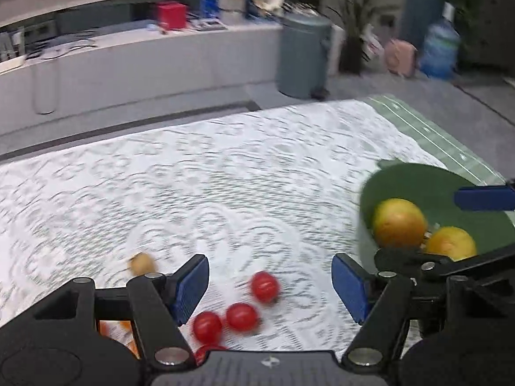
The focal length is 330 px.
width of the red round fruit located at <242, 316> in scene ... 3 cm
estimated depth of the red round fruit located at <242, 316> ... 27 cm
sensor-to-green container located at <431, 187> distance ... 37 cm
